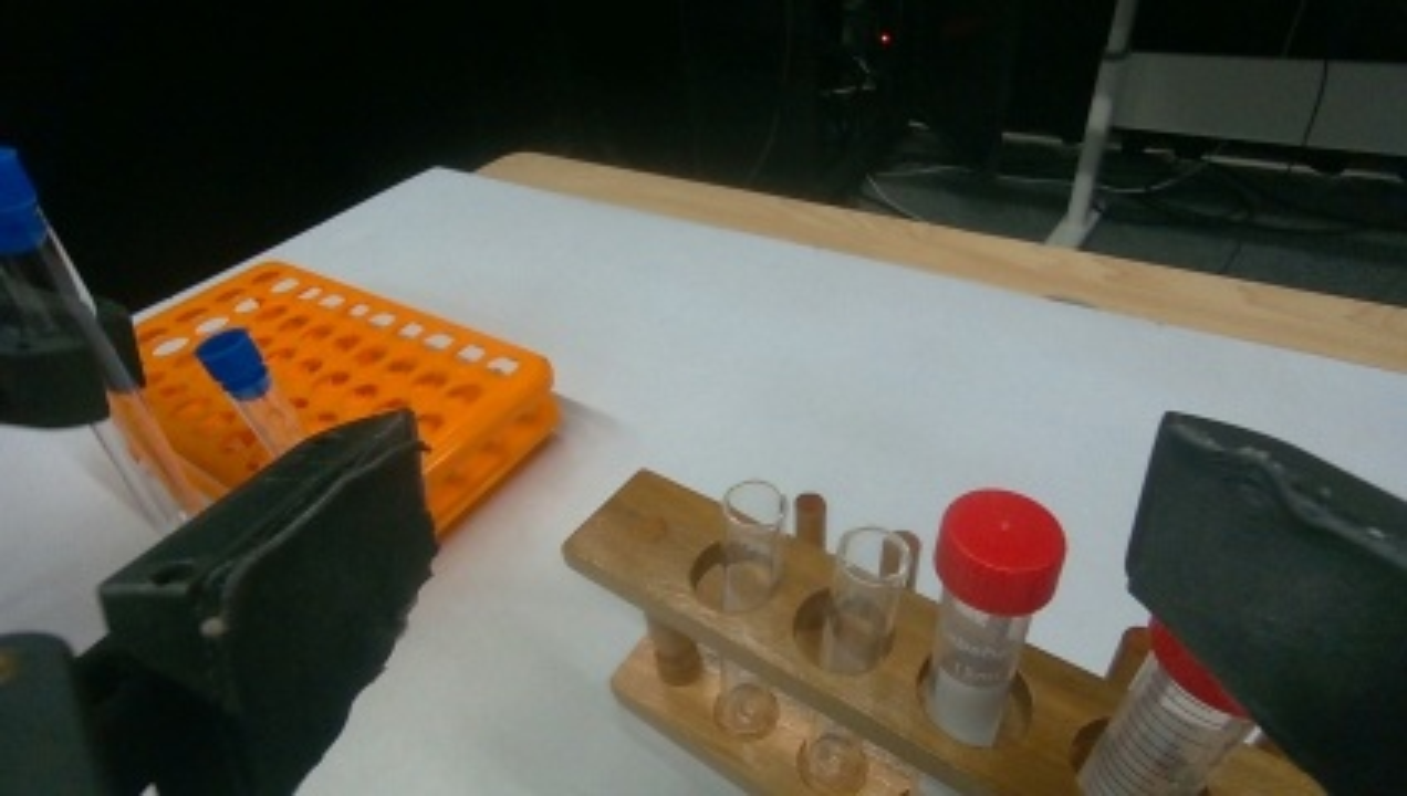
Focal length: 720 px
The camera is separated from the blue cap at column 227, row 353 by 0.22 m.
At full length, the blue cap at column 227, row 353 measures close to 0.02 m.
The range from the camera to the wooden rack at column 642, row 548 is 0.19 m.
